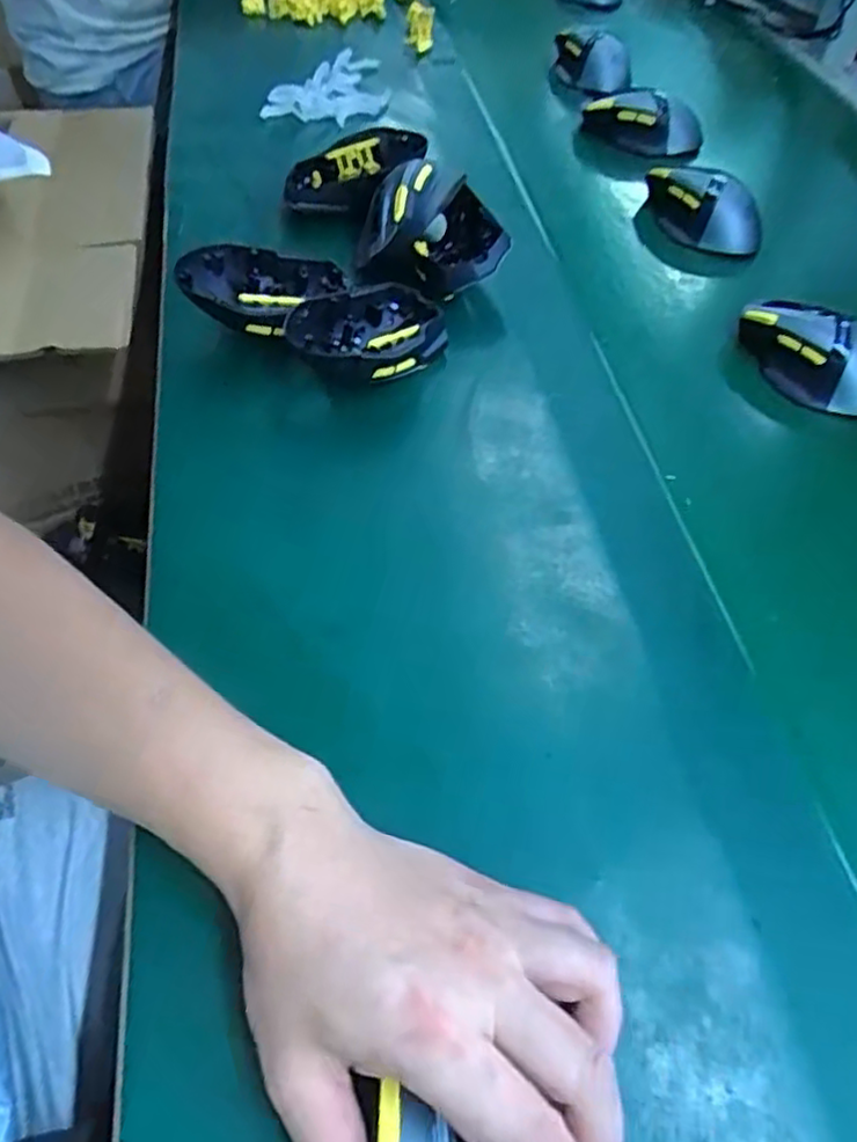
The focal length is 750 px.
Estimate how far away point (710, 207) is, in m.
0.596
